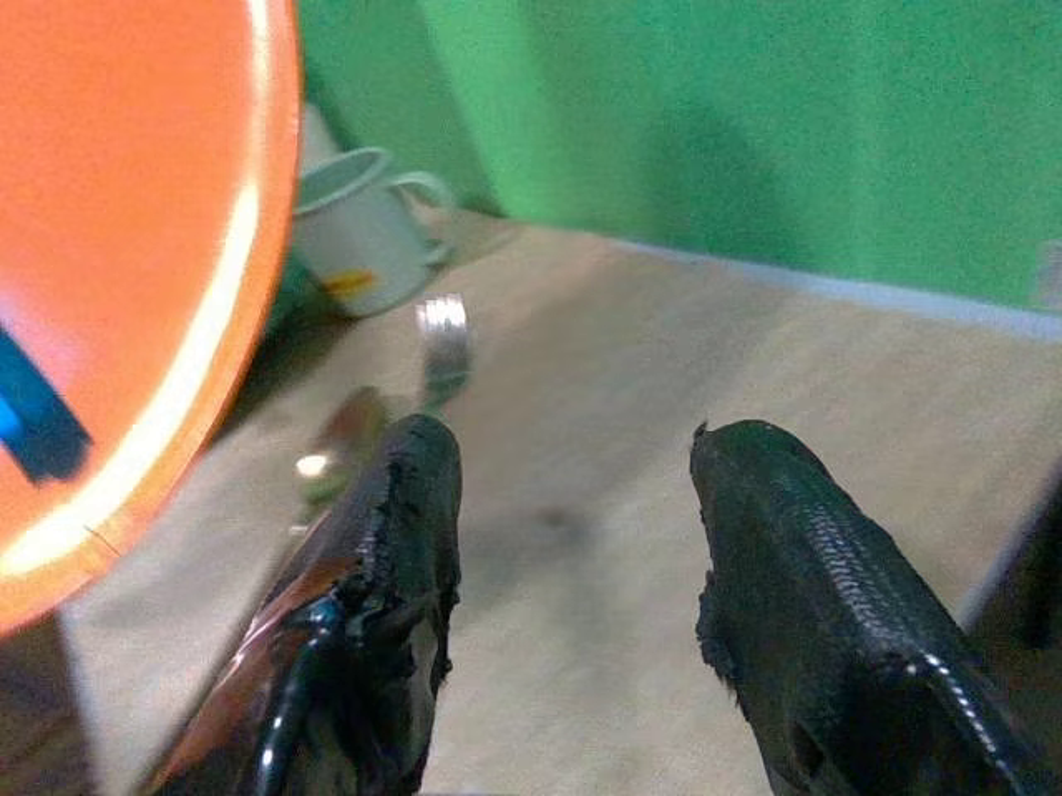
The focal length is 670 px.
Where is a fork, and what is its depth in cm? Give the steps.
Pixel: (443, 332)
Edge pixels: (423, 352), (470, 348)
Size in the image = √((470 - 423)² + (352 - 348)²) = 47 px
Actual size ≈ 2.6 cm
Distance from the camera = focal length × actual size / size in the image = 670 × 2.6 / 47 = 37.1 cm
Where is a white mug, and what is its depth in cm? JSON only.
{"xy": [357, 226], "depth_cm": 38.3}
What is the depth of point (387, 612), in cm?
6.3
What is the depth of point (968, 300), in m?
0.25
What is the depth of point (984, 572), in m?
0.18
